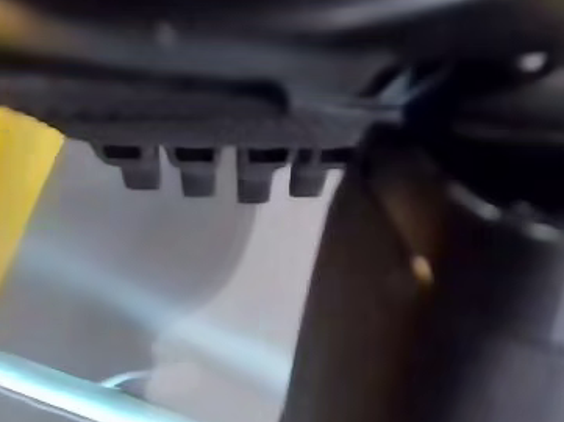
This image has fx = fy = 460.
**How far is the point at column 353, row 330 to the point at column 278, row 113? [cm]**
3.2 centimeters

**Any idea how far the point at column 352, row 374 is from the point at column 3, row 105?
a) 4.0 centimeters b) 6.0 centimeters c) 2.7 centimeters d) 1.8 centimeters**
b

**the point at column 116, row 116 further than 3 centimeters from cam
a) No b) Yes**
b

